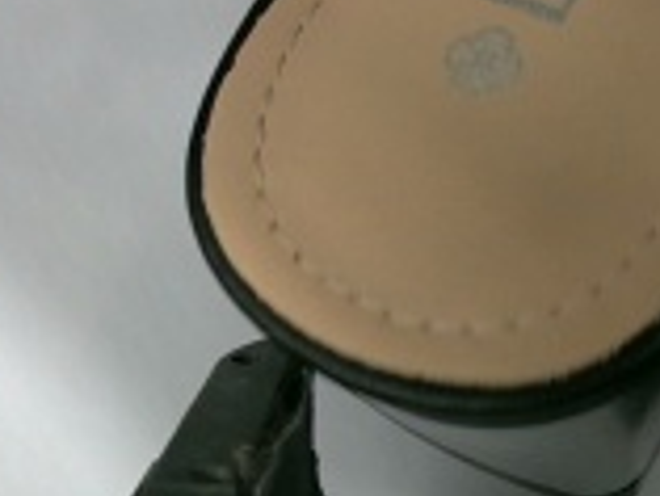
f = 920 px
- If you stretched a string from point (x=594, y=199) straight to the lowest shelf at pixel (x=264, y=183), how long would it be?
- Lowest shelf not found
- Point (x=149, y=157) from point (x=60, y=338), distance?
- 1.4 inches
